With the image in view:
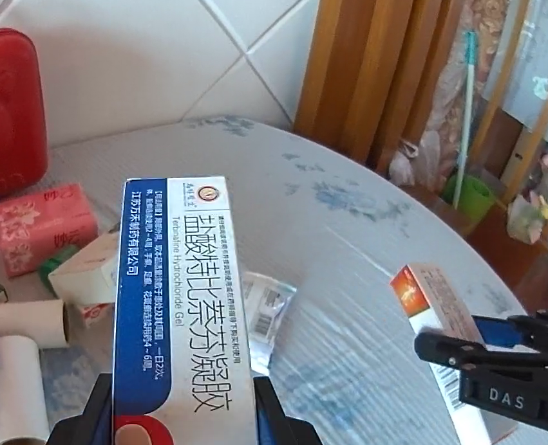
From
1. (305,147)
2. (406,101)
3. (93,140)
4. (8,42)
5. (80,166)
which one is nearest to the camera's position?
(8,42)

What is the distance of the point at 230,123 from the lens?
0.814 metres

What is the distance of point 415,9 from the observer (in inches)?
33.42

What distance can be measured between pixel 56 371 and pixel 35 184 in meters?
0.332

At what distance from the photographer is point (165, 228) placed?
13.4 centimetres

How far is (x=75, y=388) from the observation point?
0.970ft

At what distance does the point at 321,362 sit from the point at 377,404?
0.075 m

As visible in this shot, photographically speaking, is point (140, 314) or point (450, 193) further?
point (450, 193)

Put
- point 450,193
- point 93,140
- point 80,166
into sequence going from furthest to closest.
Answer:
point 450,193, point 93,140, point 80,166

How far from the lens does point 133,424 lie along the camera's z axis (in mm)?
89

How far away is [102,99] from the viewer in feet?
2.121

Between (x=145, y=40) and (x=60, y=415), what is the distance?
0.622 metres

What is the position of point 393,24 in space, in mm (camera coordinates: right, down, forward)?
(295, -461, 812)

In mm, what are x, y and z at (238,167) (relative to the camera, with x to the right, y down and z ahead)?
(-58, -93, 666)

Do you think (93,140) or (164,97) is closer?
(93,140)

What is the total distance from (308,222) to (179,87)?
0.389 metres

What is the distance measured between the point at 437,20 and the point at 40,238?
110.3 cm

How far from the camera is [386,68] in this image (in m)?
0.890

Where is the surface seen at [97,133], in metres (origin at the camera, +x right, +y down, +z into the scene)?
(-0.320, -0.176, 0.677)

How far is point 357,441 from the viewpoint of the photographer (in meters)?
0.325

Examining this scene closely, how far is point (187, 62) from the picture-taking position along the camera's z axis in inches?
28.49

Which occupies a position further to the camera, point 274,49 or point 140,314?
point 274,49

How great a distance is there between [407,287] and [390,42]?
2.528ft
